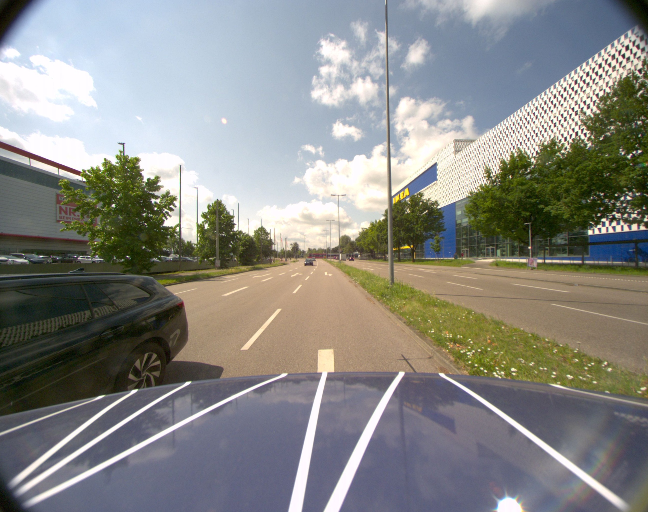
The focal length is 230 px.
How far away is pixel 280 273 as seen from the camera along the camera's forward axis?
24693 millimetres

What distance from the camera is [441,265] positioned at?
113 ft

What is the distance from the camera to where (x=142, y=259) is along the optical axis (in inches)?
724

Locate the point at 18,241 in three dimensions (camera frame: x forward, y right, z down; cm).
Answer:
(5540, -7466, -411)

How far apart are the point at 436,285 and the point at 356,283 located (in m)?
4.36

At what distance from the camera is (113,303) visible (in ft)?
7.97

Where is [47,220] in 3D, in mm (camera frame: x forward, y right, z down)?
(61428, -74921, -10292)

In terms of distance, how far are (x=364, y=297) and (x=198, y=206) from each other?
39939 millimetres

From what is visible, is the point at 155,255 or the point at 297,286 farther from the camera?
the point at 155,255

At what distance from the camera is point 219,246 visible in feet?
110

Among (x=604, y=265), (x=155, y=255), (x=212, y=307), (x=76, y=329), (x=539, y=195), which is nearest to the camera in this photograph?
(x=76, y=329)

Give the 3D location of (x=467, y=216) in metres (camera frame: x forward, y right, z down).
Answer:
(33.54, 20.92, -6.19)

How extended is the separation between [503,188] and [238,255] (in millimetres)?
40023

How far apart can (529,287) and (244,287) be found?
1582 centimetres

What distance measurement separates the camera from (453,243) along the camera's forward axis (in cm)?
6228

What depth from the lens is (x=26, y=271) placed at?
15787 millimetres

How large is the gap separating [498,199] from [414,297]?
24674 millimetres

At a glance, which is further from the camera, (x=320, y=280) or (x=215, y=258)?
(x=215, y=258)

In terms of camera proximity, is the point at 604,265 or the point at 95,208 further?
the point at 604,265

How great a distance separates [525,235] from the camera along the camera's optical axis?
27.5m

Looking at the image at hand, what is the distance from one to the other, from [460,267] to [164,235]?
33139mm

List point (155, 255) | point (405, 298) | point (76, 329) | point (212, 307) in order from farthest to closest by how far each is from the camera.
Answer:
point (155, 255), point (212, 307), point (405, 298), point (76, 329)

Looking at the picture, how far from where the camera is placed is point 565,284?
13368 mm
